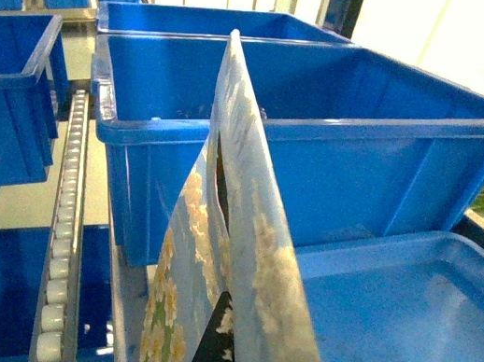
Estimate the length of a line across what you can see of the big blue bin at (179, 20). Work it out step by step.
True span ≈ 45.9 cm
Edges: (97, 17), (316, 26)
Span in the image = sqrt((316 - 97)^2 + (26 - 17)^2) = 219 px
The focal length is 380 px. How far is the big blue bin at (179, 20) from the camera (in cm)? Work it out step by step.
Distance from the camera = focal length * true span / span in the image = 380 * 45.9 / 219 = 79.6 cm
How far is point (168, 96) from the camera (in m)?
0.622
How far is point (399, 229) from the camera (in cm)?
46.4
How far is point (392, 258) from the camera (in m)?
0.457
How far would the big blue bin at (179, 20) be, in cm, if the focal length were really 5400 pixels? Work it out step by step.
Distance from the camera = focal length * true span / span in the image = 5400 * 45.9 / 219 = 1131.8 cm
